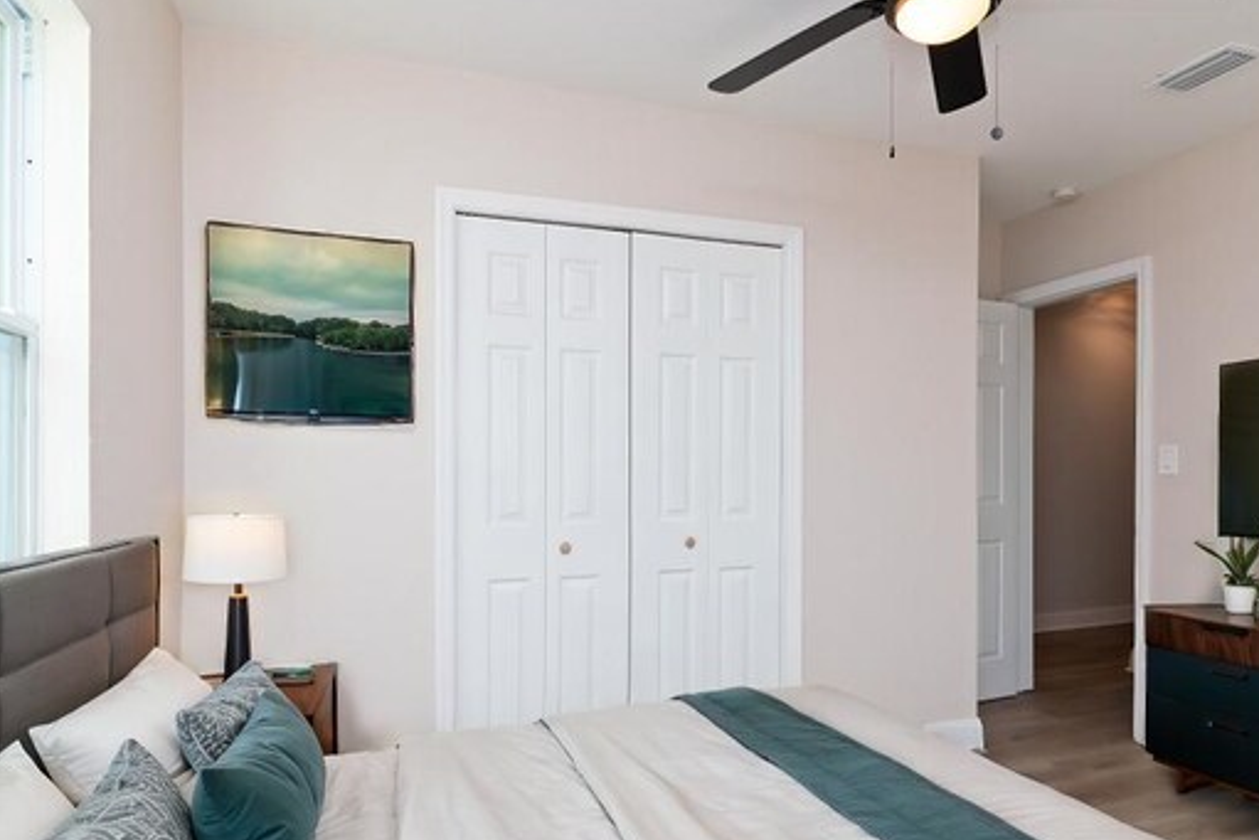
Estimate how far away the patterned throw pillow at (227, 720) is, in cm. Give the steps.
Opposite edges: (179, 749), (272, 680)
Real size ~ 23.1 cm
Size in pixels = sqrt((272 - 179)**2 + (749 - 680)**2) = 116 px
Focal length ~ 790 px
Depth = focal length * real size / size in pixels = 790 * 23.1 / 116 = 157.3 cm
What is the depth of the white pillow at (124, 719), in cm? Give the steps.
Opposite edges: (55, 785), (210, 684)
Real size ~ 34.4 cm
Size in pixels = sqrt((210 - 55)**2 + (785 - 684)**2) = 185 px
Depth = focal length * real size / size in pixels = 790 * 34.4 / 185 = 146.9 cm
